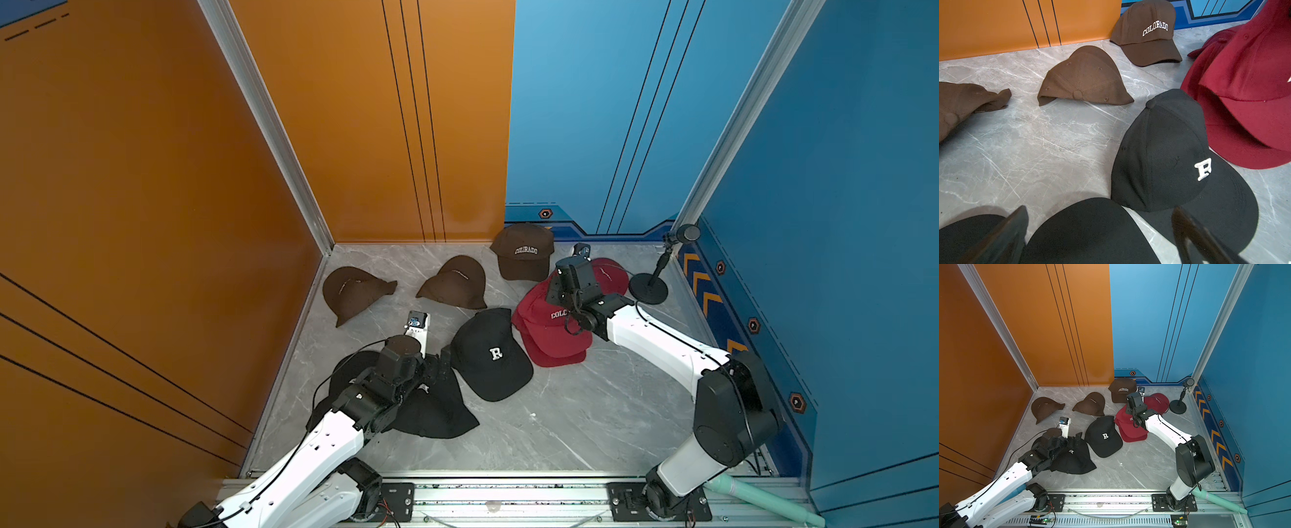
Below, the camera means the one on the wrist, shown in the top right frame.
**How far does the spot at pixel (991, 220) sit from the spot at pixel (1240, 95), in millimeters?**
Somewhere around 411 millimeters.

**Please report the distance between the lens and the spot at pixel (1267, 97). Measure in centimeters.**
The camera is 24.1 centimeters from the spot at pixel (1267, 97).

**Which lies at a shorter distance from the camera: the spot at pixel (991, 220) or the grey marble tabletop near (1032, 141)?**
That would be the spot at pixel (991, 220).

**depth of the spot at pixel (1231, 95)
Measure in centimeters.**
It's 25.3 centimeters away.

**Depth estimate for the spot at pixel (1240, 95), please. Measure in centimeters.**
I'd estimate 25.0 centimeters.

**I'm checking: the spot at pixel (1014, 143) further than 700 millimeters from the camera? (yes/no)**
no

